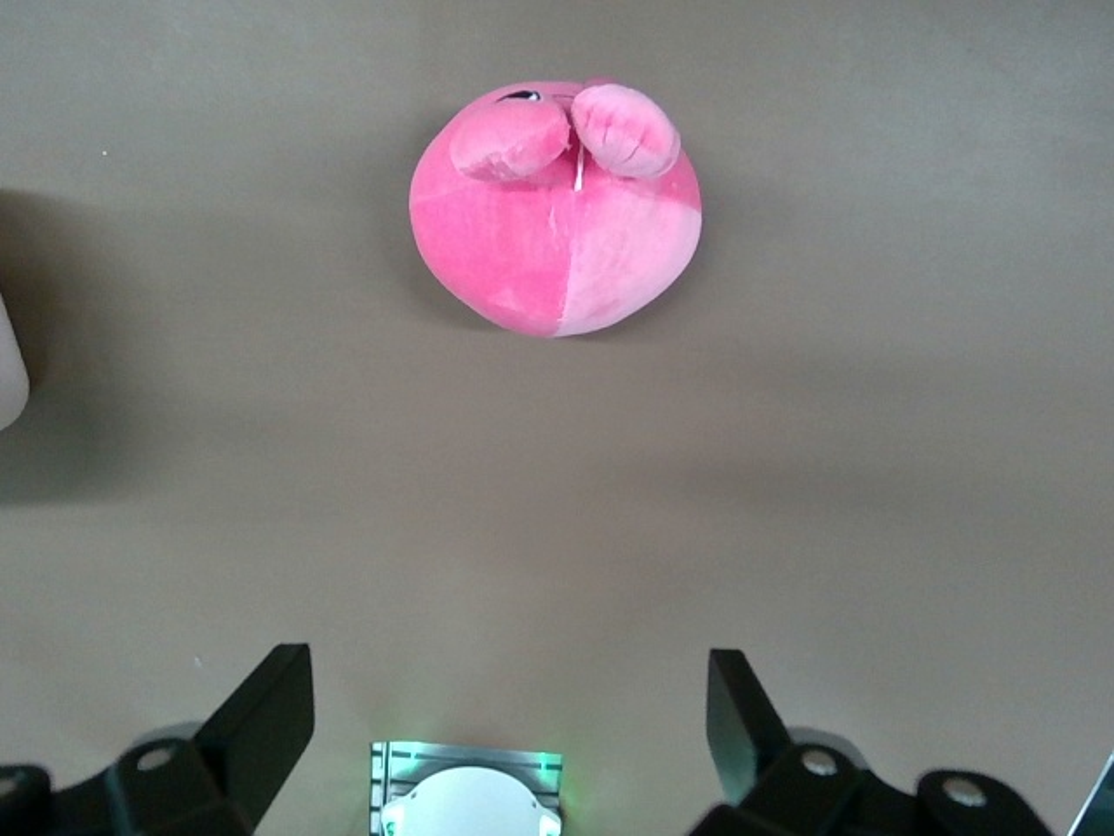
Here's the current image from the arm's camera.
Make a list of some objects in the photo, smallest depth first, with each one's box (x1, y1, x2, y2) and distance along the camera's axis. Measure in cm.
- pink plush toy: [409, 82, 701, 336]; 36.5 cm
- white plastic object: [0, 300, 30, 430]; 51.5 cm

